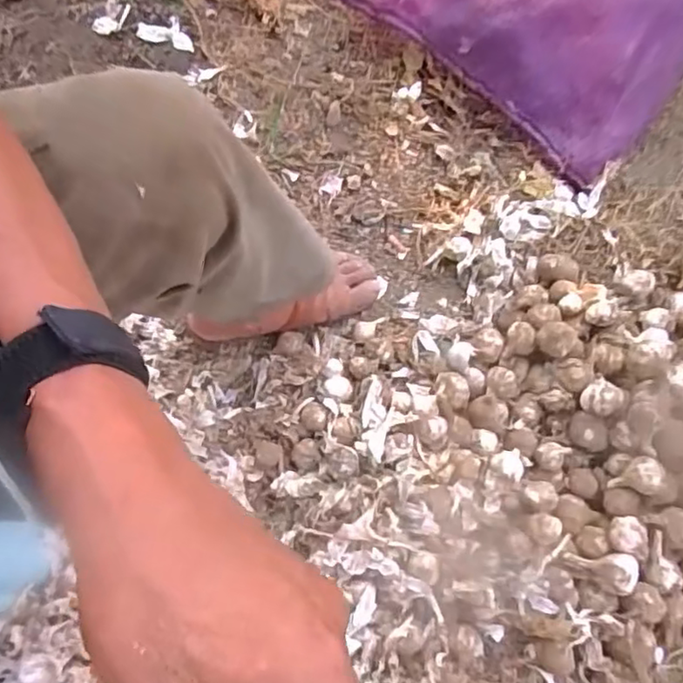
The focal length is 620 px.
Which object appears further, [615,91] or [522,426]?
[615,91]

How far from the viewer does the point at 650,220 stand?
2.820 feet

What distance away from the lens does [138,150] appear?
298 mm

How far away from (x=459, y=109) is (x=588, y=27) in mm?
186

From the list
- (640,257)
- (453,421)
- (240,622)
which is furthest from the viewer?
(640,257)

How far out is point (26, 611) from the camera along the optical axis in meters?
0.60

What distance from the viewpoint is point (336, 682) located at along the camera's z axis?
0.646 ft

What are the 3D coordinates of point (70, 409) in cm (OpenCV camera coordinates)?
(-9.1, 2.3, 20.1)

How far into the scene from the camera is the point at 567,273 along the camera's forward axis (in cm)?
81.5

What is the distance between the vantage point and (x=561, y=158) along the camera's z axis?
2.847ft

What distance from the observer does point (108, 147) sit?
0.30 metres

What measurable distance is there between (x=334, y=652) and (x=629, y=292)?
2.407ft

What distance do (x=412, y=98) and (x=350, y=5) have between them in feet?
0.53

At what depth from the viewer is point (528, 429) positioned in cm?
75.3

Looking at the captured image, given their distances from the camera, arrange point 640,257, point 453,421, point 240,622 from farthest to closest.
point 640,257, point 453,421, point 240,622

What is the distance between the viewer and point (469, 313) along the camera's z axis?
2.679ft

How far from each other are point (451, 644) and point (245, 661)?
544mm

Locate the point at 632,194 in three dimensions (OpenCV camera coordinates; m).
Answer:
(0.395, -0.200, 0.876)

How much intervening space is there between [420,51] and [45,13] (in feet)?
1.93

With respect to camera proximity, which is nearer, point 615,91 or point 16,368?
point 16,368

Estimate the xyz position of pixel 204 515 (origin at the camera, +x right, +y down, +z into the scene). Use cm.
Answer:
(-4.8, 6.0, 20.9)

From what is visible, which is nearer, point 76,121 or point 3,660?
point 76,121

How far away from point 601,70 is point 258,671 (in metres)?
0.90
